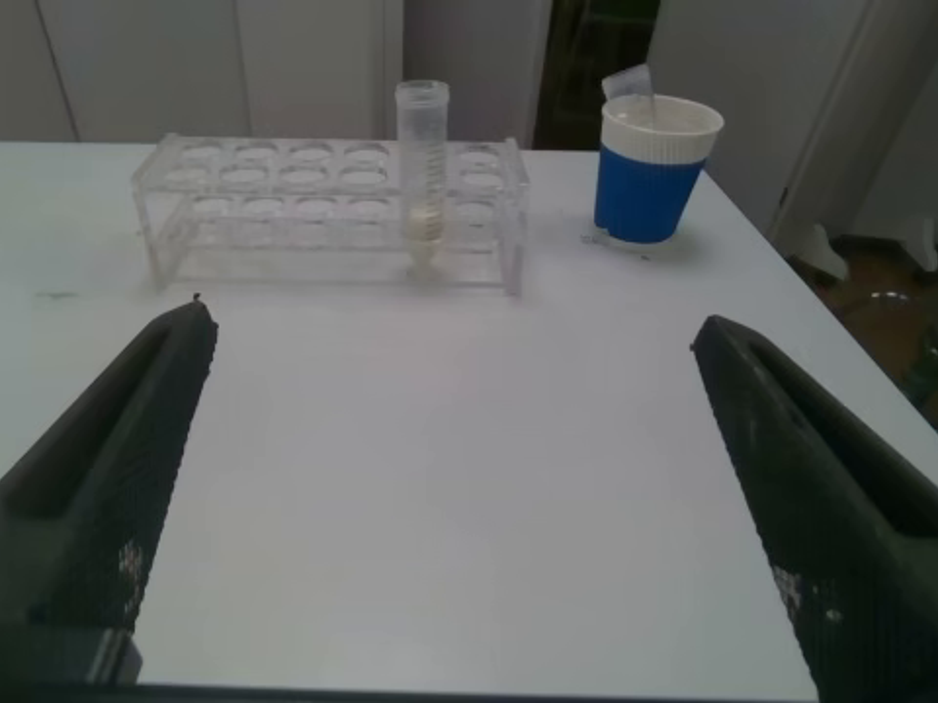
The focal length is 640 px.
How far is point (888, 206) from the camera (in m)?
1.77
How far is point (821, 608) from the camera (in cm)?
8.4
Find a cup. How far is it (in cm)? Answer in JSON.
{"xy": [661, 133], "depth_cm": 39.6}
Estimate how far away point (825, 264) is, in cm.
167.8
